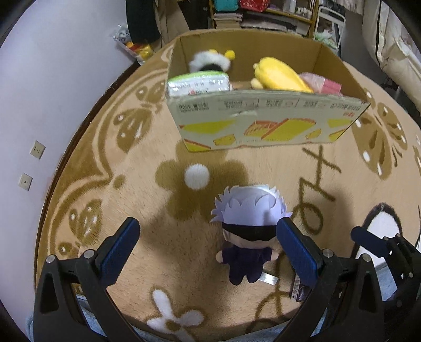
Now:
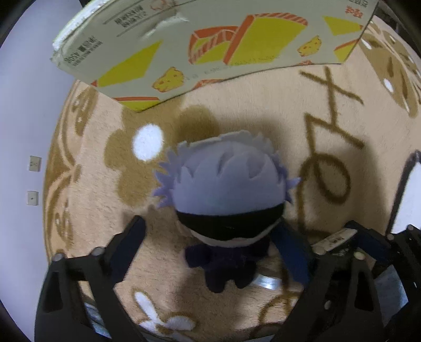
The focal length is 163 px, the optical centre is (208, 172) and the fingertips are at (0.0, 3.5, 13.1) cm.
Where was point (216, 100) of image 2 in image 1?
[248, 160]
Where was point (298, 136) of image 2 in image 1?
[293, 190]
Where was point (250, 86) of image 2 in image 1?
[270, 154]
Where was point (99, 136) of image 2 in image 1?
[147, 157]
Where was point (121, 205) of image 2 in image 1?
[168, 217]
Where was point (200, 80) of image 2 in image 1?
[242, 144]
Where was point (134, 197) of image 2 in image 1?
[180, 213]
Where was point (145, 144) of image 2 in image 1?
[194, 177]
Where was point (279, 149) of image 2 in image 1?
[281, 197]
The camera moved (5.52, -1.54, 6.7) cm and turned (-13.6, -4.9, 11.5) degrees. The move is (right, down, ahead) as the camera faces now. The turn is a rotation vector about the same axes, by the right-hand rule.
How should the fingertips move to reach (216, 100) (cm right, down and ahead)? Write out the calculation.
In image 1: (248, 160)
Lens distortion: small
With the camera's turn undone = (248, 160) rotated by (13.6, 4.9, -11.5) degrees = (258, 109)
Disparity in x = 258 − 216 = 42 px
Pixels from centre = 258 − 208 = 50 px
Depth = (focal length × move right − pixels from centre × move ahead) ÷ disparity = (163 × 5.52 − 50 × 6.7) ÷ 42 = (899.76 − 335) ÷ 42 = 564.76 ÷ 42 = 13.4 cm
Right of the camera ≈ 0.8 cm
Down from the camera ≈ -6.3 cm
From the fingertips = (right, down, depth) − fingertips = (0.8, -6.3, 13.4) − (0.0, 3.5, 13.1) = (0.8, -9.8, 0.3) cm
Would the fingertips close on that exact spot? no
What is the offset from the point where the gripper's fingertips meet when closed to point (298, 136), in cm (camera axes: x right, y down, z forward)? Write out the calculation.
In image 1: (293, 190)
Lens distortion: too large to triangulate
Estimated depth ≈ 11.3 cm
Right of the camera ≈ 7.2 cm
Down from the camera ≈ -2.8 cm
From the fingertips = (right, down, depth) − fingertips = (7.2, -2.8, 11.3) − (0.0, 3.5, 13.1) = (7.2, -6.3, -1.8) cm
Would the fingertips close on that exact spot? no
